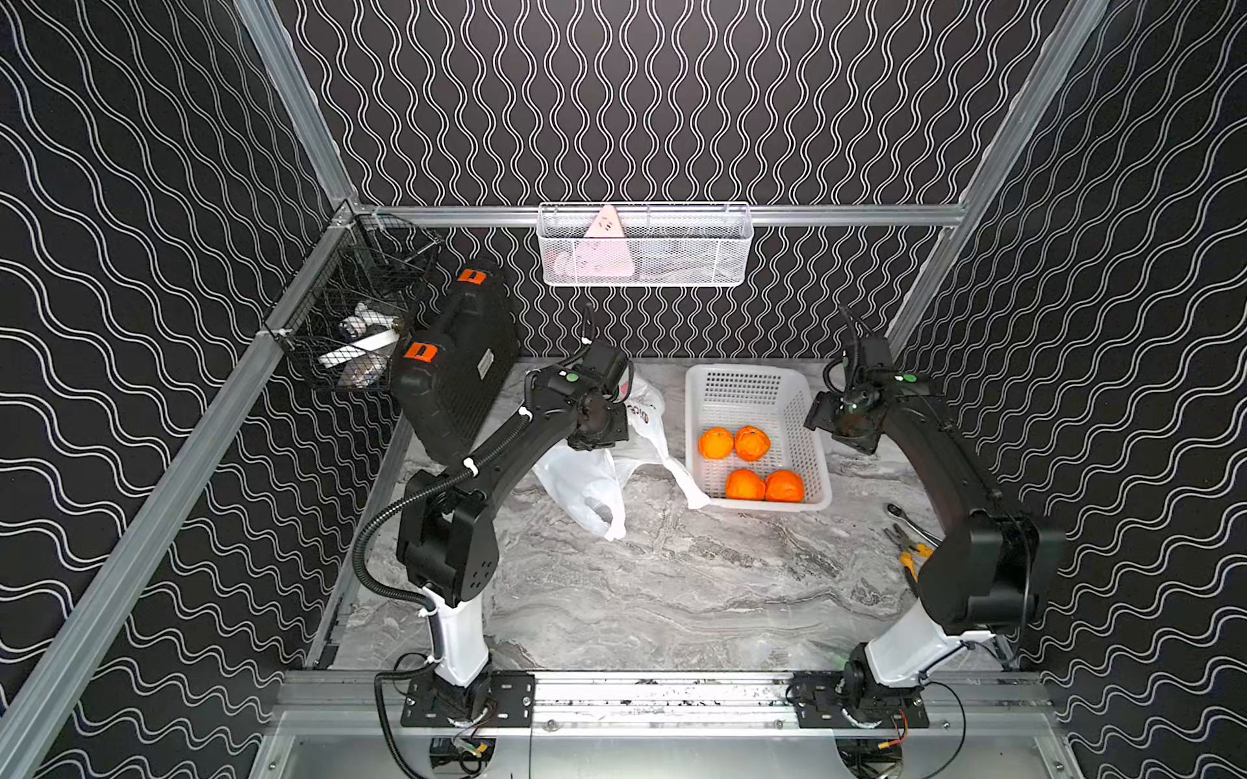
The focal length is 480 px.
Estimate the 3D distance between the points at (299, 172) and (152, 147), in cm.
29.6
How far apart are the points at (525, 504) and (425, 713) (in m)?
0.38
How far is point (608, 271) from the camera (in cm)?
91.0
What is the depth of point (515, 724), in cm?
73.6
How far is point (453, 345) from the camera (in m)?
0.90
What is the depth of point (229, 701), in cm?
66.6
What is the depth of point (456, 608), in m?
0.54
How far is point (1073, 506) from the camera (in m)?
0.71
